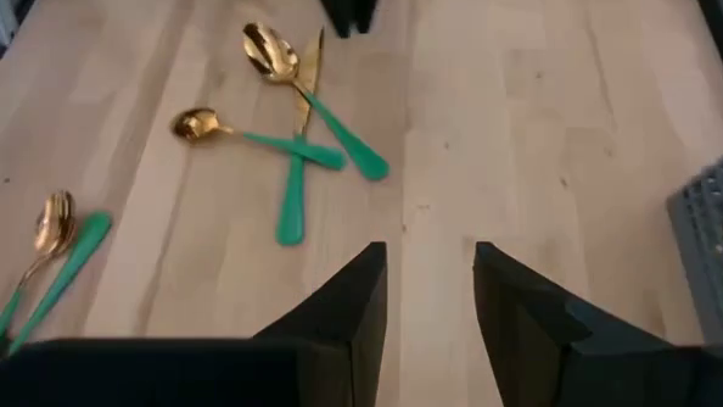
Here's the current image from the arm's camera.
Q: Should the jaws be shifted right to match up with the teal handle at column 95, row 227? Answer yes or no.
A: No
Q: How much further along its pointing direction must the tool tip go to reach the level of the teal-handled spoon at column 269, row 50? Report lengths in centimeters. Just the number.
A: 30.0
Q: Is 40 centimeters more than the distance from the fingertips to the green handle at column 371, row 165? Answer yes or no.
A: Yes
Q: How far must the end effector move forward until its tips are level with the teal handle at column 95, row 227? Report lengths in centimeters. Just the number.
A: 19.5
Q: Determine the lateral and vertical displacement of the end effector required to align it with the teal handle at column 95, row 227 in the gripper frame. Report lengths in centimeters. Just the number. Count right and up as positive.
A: (-25.6, -8.4)
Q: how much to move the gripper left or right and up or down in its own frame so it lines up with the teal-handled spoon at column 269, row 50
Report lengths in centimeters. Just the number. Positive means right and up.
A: (-12.7, 5.1)
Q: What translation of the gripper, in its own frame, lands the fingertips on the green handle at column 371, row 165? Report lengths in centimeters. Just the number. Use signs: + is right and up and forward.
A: (-2.8, -4.1, 23.0)
